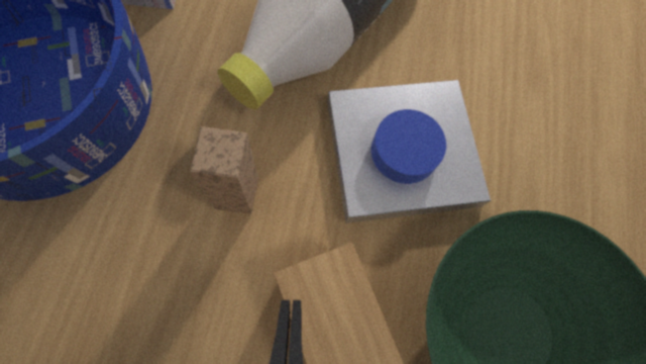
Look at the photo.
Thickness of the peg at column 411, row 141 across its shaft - 4.0 centimetres
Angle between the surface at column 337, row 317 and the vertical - 90°
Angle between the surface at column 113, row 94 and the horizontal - 89°
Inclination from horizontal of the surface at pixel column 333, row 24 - 50°
